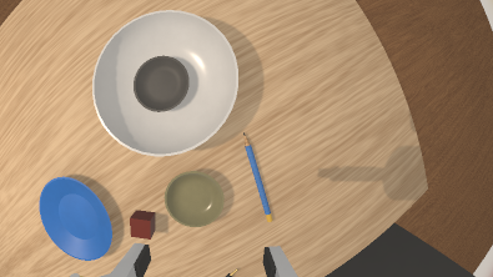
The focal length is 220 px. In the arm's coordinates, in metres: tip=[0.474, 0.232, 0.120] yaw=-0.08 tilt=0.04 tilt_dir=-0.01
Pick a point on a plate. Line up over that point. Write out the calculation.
Plate: at (75, 218)
Where the gripper would land: (209, 168)
Error right in the image ~ -0.235 m
Error up in the image ~ -0.090 m
Image right, in the arm's axes = (cos(yaw), sin(yaw)) = (cos(-0.08), sin(-0.08)) = (0.997, -0.080)
Image up, in the arm's axes = (-sin(yaw), cos(yaw)) = (0.080, 0.997)
Move = error right * image right + error up * image up = -0.235 * (0.997, -0.080) + (-0.090) * (0.080, 0.997) = (-0.241, -0.071) m
Goal = tip + move = (0.474, 0.232) + (-0.241, -0.071) = (0.233, 0.161) m
Distance to move = sqrt((-0.241)**2 + (-0.071)**2) = 0.251 m
Already lined up (within 0.02 m)? 0.251 >= 0.02, so no
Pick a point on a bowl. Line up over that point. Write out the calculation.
Bowl: at (194, 199)
Where the gripper would land: (209, 168)
Error right in the image ~ -0.022 m
Error up in the image ~ -0.045 m
Image right, in the arm's axes = (cos(yaw), sin(yaw)) = (cos(-0.08), sin(-0.08)) = (0.997, -0.080)
Image up, in the arm's axes = (-sin(yaw), cos(yaw)) = (0.080, 0.997)
Move = error right * image right + error up * image up = -0.022 * (0.997, -0.080) + (-0.045) * (0.080, 0.997) = (-0.026, -0.043) m
Goal = tip + move = (0.474, 0.232) + (-0.026, -0.043) = (0.448, 0.189) m
Distance to move = sqrt((-0.026)**2 + (-0.043)**2) = 0.050 m
Already lined up (within 0.02 m)? 0.050 >= 0.02, so no
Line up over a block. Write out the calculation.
Block: at (142, 225)
Where the gripper would land: (209, 168)
Error right in the image ~ -0.096 m
Error up in the image ~ -0.076 m
Image right, in the arm's axes = (cos(yaw), sin(yaw)) = (cos(-0.08), sin(-0.08)) = (0.997, -0.080)
Image up, in the arm's axes = (-sin(yaw), cos(yaw)) = (0.080, 0.997)
Move = error right * image right + error up * image up = -0.096 * (0.997, -0.080) + (-0.076) * (0.080, 0.997) = (-0.102, -0.068) m
Goal = tip + move = (0.474, 0.232) + (-0.102, -0.068) = (0.372, 0.164) m
Distance to move = sqrt((-0.102)**2 + (-0.068)**2) = 0.123 m
Already lined up (within 0.02 m)? 0.123 >= 0.02, so no
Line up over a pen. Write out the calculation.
Pen: at (257, 179)
Where the gripper would land: (209, 168)
Error right in the image ~ 0.068 m
Error up in the image ~ -0.014 m
Image right, in the arm's axes = (cos(yaw), sin(yaw)) = (cos(-0.08), sin(-0.08)) = (0.997, -0.080)
Image up, in the arm's axes = (-sin(yaw), cos(yaw)) = (0.080, 0.997)
Move = error right * image right + error up * image up = 0.068 * (0.997, -0.080) + (-0.014) * (0.080, 0.997) = (0.067, -0.019) m
Goal = tip + move = (0.474, 0.232) + (0.067, -0.019) = (0.541, 0.213) m
Distance to move = sqrt(0.067**2 + (-0.019)**2) = 0.070 m
Already lined up (within 0.02 m)? 0.070 >= 0.02, so no
